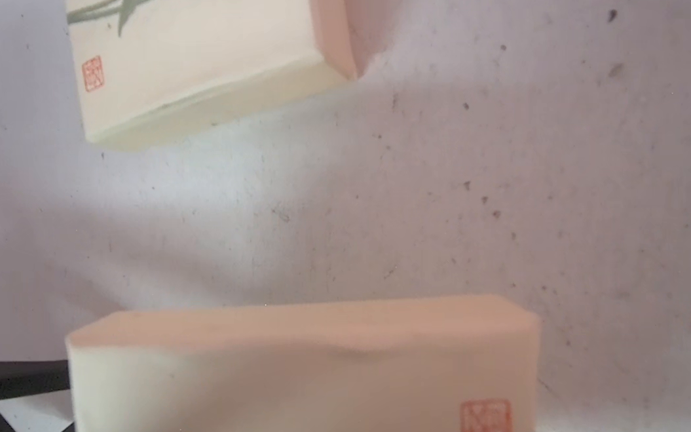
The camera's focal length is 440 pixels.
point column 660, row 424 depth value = 124 millimeters
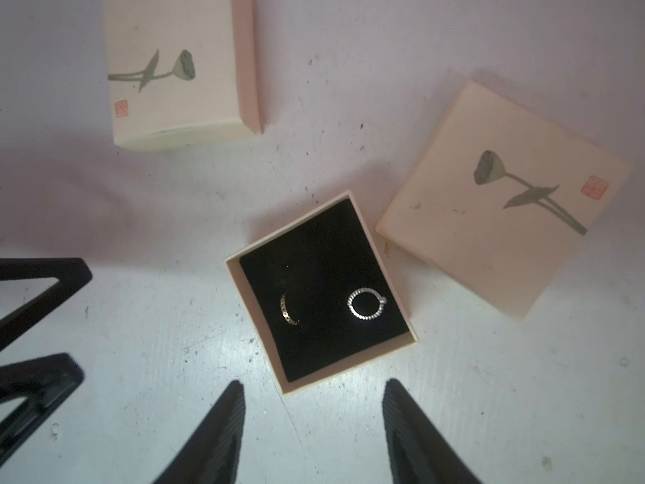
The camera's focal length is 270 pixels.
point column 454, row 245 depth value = 153 millimeters
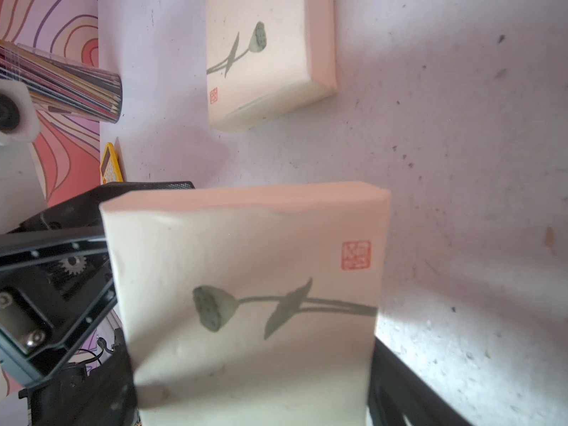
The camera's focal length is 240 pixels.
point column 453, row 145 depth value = 122 millimeters
